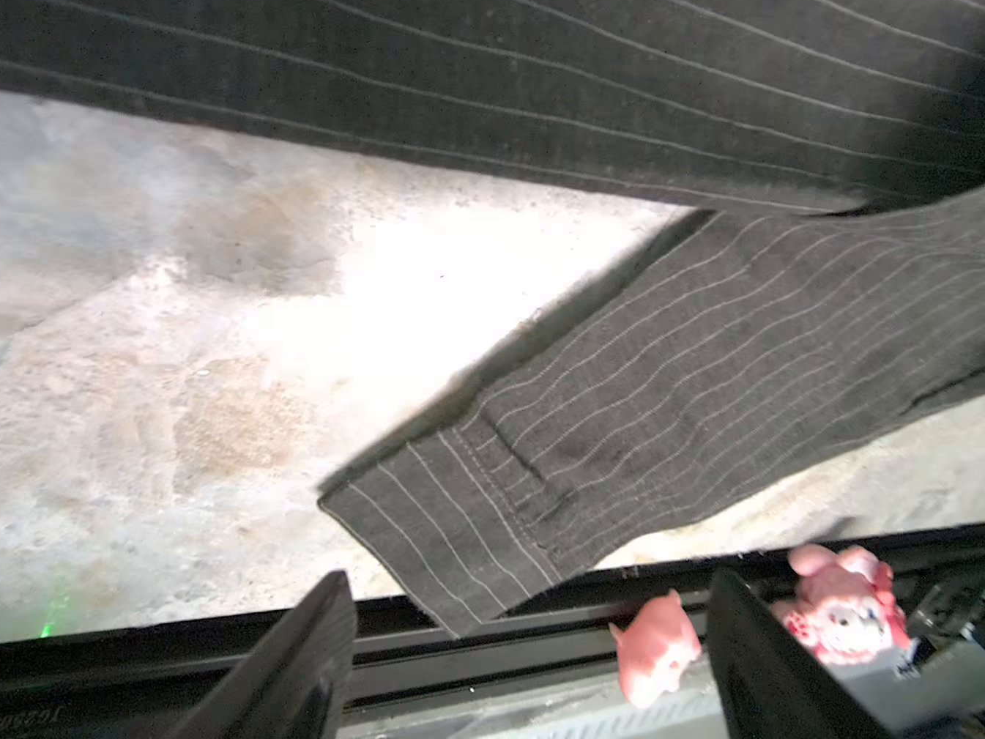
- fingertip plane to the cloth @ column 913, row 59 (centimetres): 10.6
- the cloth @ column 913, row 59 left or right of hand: right
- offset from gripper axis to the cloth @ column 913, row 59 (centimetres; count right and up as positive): [12.1, 8.5]
